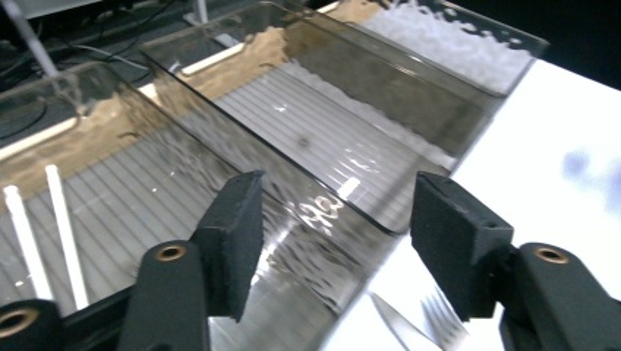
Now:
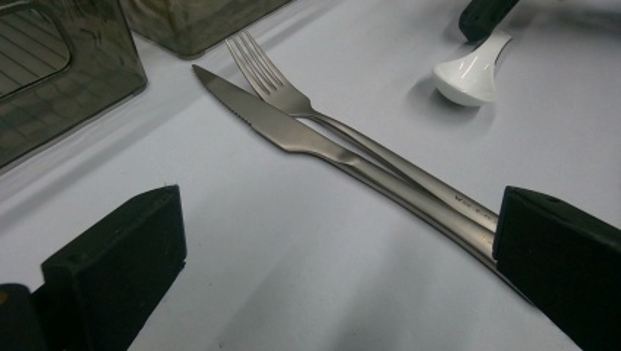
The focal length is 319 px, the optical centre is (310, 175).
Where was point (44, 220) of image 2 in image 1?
out of view
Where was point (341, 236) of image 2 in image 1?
out of view
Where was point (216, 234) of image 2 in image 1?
out of view
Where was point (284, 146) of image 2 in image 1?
out of view
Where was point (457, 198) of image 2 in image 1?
out of view
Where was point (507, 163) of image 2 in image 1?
out of view
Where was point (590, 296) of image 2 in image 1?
on the gripper
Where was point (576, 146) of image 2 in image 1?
out of view
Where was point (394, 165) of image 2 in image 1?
out of view
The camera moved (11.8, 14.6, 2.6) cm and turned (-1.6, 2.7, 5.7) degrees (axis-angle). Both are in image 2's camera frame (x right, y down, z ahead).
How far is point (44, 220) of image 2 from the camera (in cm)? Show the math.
Same point in image 1: out of view, so can't triangulate
Depth by eye ≈ 13.9 cm
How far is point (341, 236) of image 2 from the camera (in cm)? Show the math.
Same point in image 1: out of view, so can't triangulate
Depth by eye ≈ 14.5 cm
